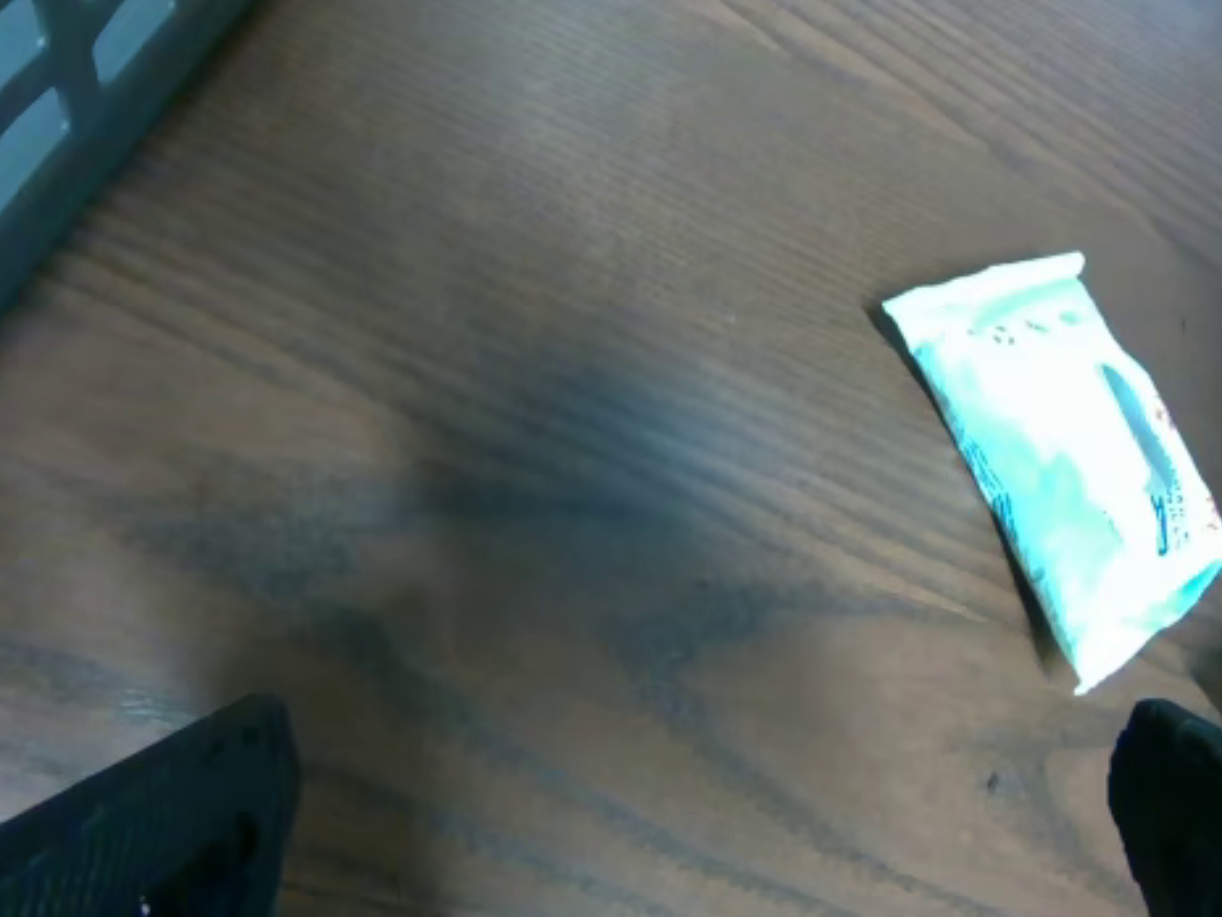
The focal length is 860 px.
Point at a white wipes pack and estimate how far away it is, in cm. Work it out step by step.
Location: (1052, 407)
Opposite edges: (982, 272), (1161, 627)
Apparent span = √((1161 − 982)² + (627 − 272)²) = 398 px
True span ≈ 11.9 cm
Depth = focal length × true span / apparent span = 860 × 11.9 / 398 = 25.7 cm
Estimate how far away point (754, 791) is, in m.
0.20
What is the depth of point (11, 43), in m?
0.14
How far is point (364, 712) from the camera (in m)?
0.17
